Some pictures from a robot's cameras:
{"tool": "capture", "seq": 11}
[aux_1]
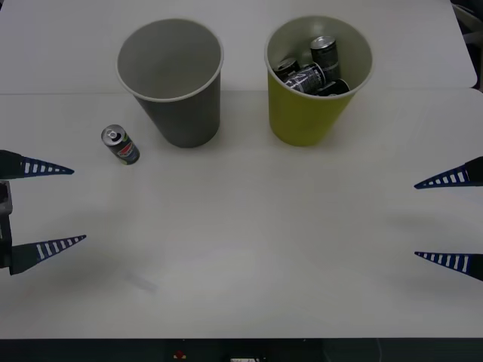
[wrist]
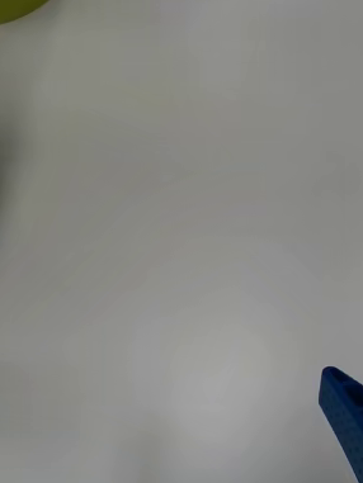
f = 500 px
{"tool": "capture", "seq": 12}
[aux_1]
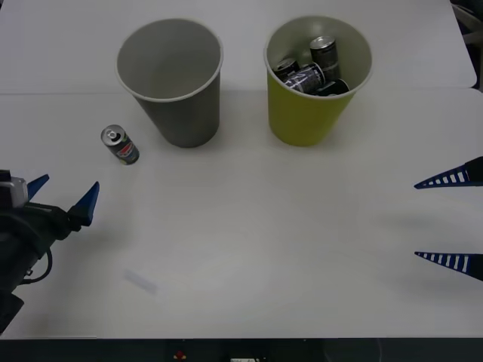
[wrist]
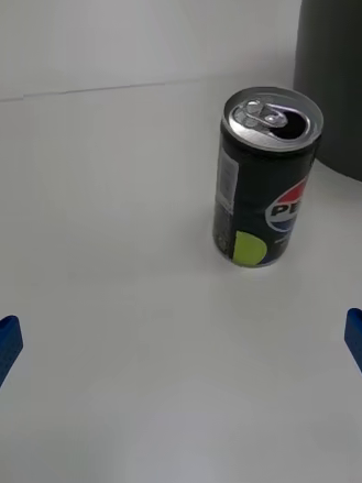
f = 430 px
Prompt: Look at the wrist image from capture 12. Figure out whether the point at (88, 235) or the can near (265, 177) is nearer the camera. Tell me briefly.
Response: The can near (265, 177) is nearer the lens.

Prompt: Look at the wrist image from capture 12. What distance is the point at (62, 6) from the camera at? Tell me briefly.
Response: Approximately 0.493m.

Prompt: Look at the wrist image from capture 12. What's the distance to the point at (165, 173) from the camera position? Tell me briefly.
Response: That's 0.333m.

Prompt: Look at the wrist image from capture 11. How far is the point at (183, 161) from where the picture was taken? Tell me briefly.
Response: About 0.396m.

